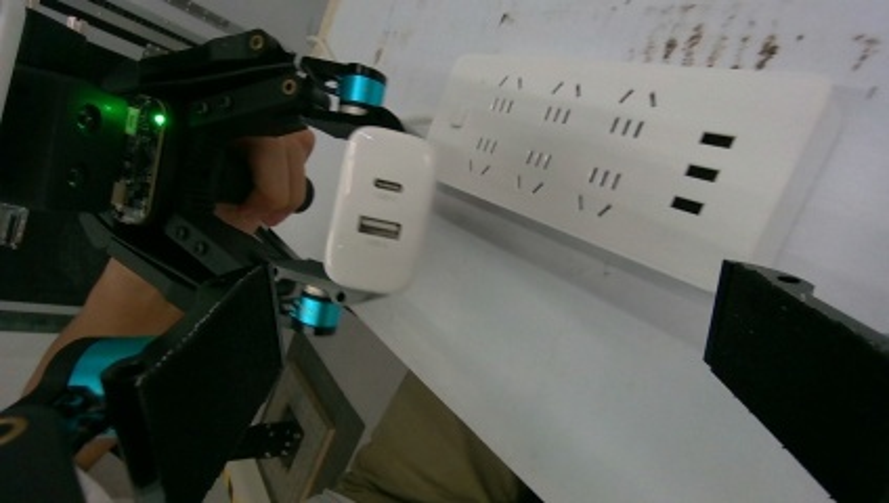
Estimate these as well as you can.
The white UGREEN charger at (386, 177): how long in centimeters?
Answer: 4.6 cm
Can you estimate how wide the white UGREEN charger at (386, 177) actually is in centimeters?
Answer: 2.6 cm
What distance separates the white UGREEN charger at (386, 177) from the camera in centimeters?
Answer: 12.9 cm
camera to the power strip at (655, 158) distance pls
In centimeters, please.
Answer: 19.8 cm
